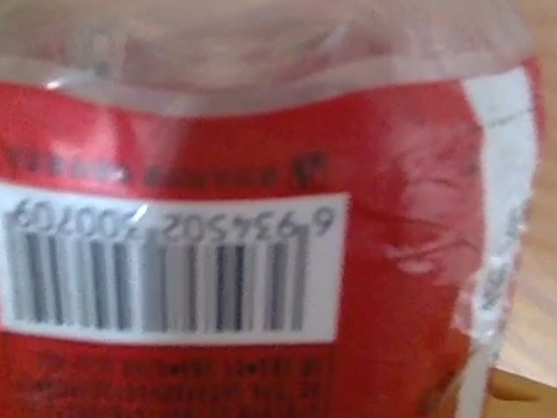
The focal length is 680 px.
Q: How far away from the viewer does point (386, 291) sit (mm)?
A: It's about 54 mm away.
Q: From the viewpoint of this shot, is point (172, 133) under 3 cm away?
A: no
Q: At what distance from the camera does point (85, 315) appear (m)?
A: Maybe 0.052 m.
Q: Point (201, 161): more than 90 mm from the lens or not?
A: no
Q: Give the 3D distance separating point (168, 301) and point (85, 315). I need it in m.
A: Close to 0.007 m.
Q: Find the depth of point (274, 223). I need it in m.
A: 0.050 m or so.
